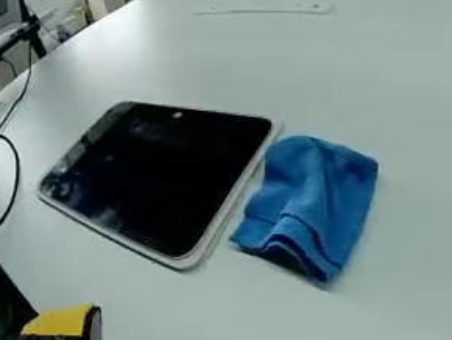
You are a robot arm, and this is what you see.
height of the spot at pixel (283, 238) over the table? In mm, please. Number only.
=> 23
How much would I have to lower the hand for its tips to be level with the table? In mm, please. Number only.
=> 53
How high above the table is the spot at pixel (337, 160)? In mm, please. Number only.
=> 19
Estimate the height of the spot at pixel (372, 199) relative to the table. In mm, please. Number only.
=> 0
